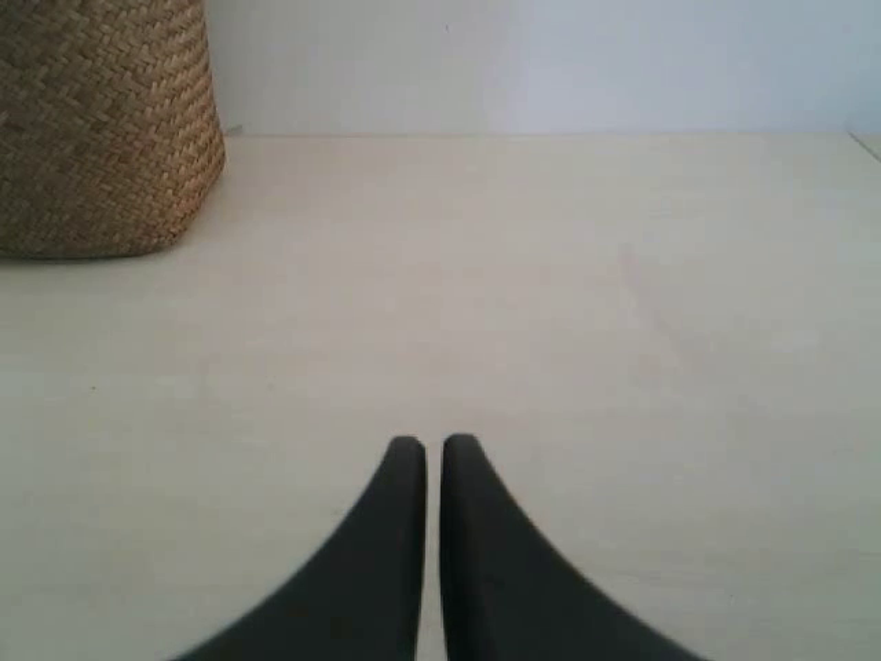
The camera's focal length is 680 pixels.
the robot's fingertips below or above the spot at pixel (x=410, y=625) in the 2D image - above
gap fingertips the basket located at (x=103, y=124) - 15.8 inches
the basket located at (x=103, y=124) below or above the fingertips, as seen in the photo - above
